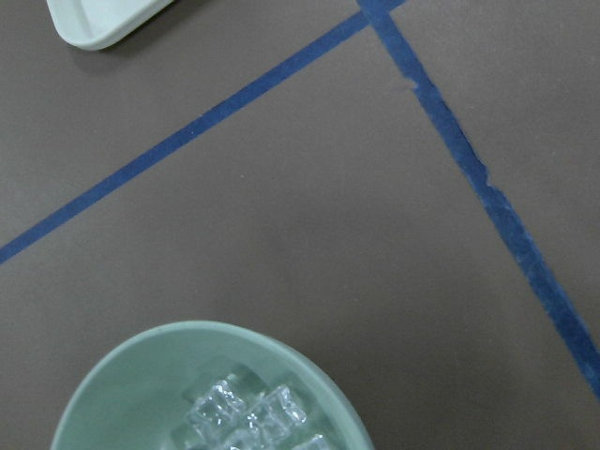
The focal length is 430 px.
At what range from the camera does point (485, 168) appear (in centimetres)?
18.7

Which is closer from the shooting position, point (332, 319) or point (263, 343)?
point (263, 343)

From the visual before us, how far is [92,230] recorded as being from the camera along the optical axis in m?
0.252

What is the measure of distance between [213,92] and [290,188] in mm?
73

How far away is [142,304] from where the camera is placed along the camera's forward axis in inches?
9.18

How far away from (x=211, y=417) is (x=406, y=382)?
8.9cm

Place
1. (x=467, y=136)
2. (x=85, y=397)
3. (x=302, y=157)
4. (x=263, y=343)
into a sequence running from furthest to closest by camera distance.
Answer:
(x=302, y=157) > (x=467, y=136) > (x=85, y=397) > (x=263, y=343)

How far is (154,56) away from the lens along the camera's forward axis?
0.839 feet

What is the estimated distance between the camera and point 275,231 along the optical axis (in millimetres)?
214

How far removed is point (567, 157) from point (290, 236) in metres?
0.124

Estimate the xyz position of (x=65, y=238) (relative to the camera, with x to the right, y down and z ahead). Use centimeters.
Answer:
(-14.0, 0.9, 25.8)

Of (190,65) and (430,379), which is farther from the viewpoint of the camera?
(190,65)

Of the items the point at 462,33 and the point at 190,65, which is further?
the point at 190,65

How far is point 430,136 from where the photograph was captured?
7.72 inches

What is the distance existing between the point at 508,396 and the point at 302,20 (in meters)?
0.201

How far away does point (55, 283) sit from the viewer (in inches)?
10.03

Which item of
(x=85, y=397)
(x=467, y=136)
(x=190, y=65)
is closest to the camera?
(x=85, y=397)

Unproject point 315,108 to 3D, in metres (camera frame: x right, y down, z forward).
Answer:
(0.007, -0.058, 0.217)

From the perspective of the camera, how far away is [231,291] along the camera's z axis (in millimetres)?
217

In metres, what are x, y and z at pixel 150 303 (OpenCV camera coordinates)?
(-0.081, 0.043, 0.232)

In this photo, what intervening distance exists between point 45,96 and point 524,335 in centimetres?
30.4

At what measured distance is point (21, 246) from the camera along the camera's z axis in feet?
0.882

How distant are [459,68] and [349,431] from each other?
6.30 inches
